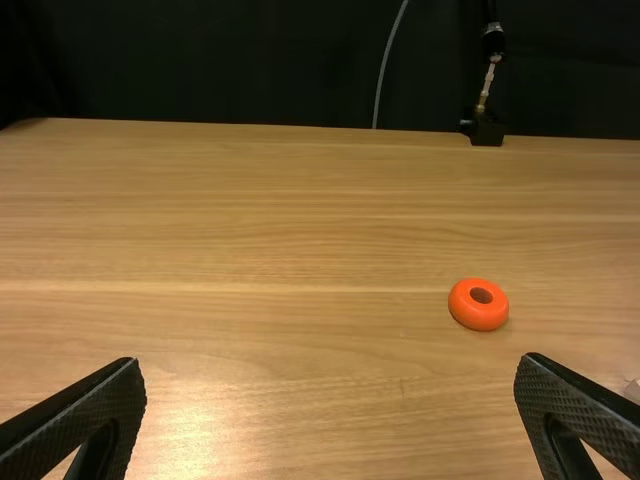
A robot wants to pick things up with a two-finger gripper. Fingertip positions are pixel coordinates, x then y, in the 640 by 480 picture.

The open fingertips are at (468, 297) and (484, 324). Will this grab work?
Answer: No

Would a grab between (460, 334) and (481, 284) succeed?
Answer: Yes

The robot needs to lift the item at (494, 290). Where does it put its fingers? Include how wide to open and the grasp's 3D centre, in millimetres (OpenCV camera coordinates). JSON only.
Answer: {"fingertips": [[435, 293], [519, 329]], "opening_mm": 64, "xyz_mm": [115, 55, 295]}

